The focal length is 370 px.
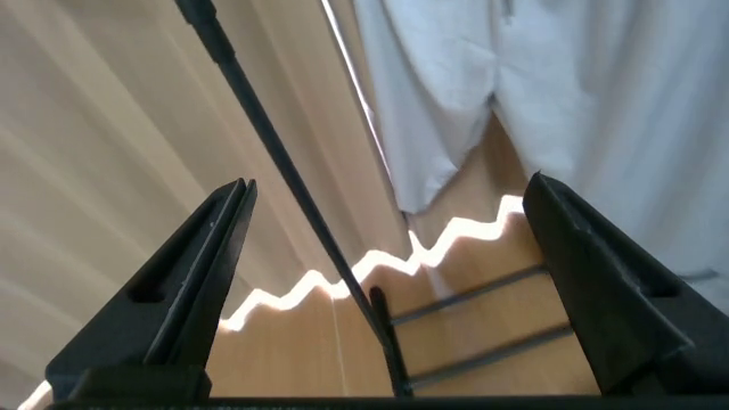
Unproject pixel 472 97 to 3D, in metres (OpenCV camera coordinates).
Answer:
(0.167, -0.159, 0.540)

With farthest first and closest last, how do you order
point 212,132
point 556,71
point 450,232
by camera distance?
point 450,232
point 212,132
point 556,71

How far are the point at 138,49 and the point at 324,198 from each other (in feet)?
1.469

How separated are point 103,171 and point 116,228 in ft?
0.497

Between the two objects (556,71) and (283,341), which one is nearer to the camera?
(556,71)

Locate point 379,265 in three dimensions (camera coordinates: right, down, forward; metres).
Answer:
(0.060, 0.168, 1.029)

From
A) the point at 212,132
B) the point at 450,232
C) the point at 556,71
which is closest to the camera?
the point at 556,71

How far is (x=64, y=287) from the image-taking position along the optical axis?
898 millimetres

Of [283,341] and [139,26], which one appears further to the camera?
[283,341]

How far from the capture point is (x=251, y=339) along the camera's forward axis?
102.0 centimetres

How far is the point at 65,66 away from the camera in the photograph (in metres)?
0.595

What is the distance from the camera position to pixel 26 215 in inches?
29.78

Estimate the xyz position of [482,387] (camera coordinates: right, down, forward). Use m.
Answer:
(0.260, 0.381, 0.764)

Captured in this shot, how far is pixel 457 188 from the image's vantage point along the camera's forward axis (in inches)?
33.99

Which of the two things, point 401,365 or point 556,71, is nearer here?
point 556,71

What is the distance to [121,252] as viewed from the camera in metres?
0.856

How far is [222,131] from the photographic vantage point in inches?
27.41

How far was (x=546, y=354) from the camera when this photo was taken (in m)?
0.752

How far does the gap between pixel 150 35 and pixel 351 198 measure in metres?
0.494

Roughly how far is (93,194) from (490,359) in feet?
2.952

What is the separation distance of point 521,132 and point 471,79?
115mm

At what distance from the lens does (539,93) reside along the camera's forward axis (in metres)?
0.513

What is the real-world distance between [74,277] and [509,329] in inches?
40.37
